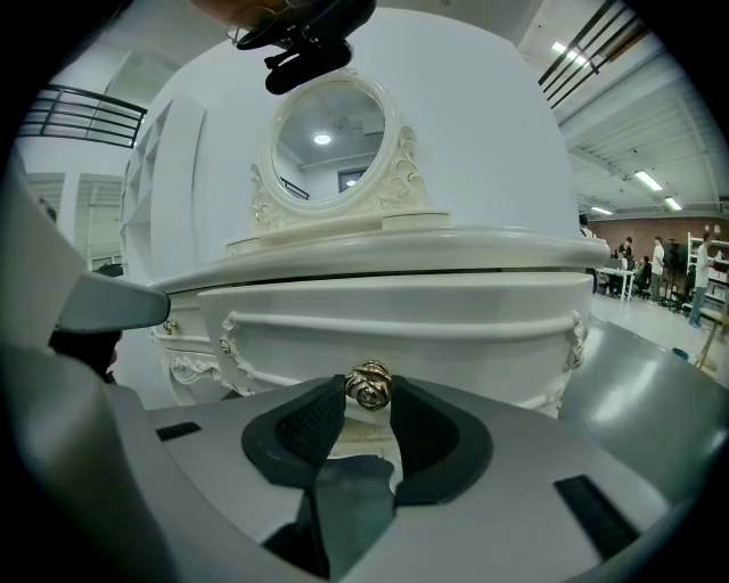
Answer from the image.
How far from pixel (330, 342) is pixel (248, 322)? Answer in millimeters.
77
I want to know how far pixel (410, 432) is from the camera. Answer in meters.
0.074
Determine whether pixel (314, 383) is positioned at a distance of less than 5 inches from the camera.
Yep
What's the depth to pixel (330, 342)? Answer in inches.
4.5
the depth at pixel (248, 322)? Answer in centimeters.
12.8
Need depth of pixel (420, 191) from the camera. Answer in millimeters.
467
